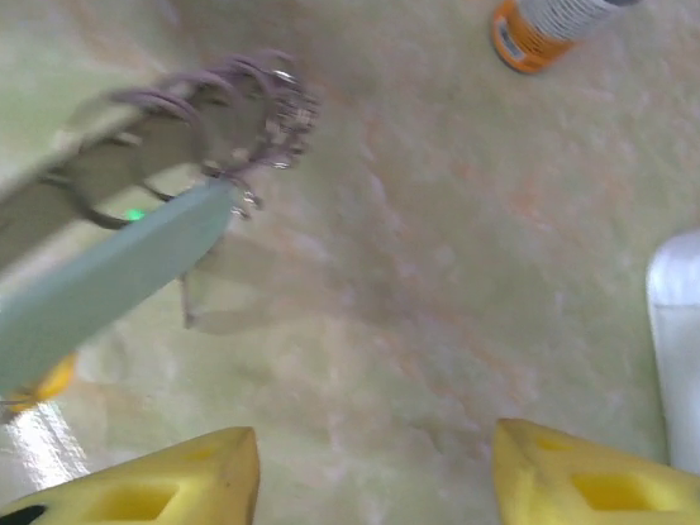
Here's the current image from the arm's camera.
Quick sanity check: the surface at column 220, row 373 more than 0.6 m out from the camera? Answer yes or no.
No.

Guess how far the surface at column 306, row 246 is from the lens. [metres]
~0.283 m.

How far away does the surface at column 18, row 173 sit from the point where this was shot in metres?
~0.252 m.

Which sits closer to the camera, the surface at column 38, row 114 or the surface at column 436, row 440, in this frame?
The surface at column 38, row 114.

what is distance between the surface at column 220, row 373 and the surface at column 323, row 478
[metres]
~0.082 m.

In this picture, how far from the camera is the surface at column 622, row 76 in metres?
~0.351 m.

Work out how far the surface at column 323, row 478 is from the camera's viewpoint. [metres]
~0.276 m.

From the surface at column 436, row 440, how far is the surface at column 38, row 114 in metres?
~0.281 m.

